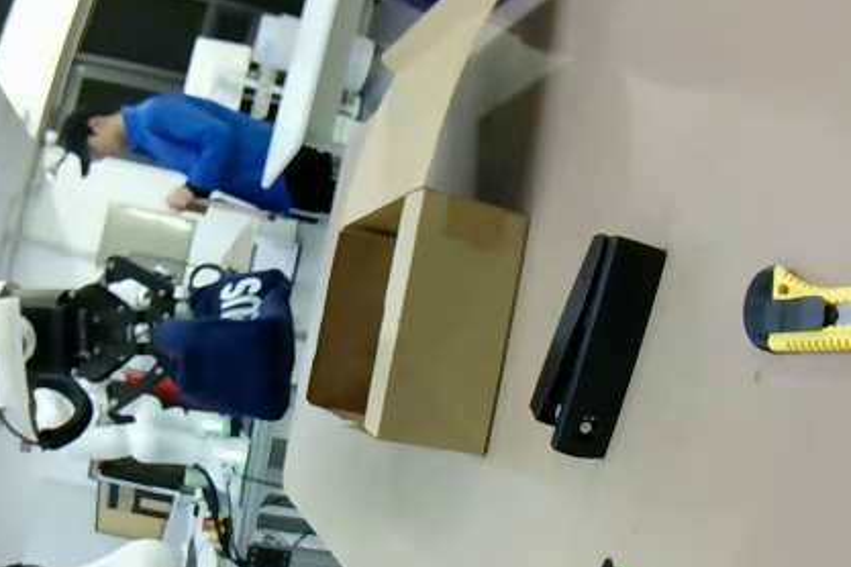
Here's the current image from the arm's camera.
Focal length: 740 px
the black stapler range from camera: 15.4 inches.
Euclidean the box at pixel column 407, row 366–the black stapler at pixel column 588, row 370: 6.2 inches.
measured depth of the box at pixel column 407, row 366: 20.3 inches.
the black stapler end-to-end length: 4.8 inches.
